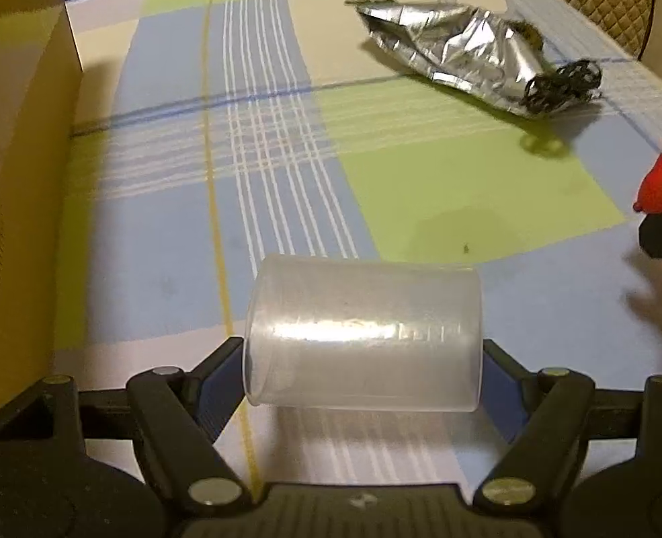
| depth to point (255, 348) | 0.147 m |
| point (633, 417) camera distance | 0.081 m |
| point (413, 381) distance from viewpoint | 0.143 m |
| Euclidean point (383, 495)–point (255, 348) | 0.090 m |
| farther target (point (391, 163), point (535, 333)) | point (391, 163) |
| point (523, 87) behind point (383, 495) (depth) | 0.232 m |
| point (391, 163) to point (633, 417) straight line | 0.226 m |
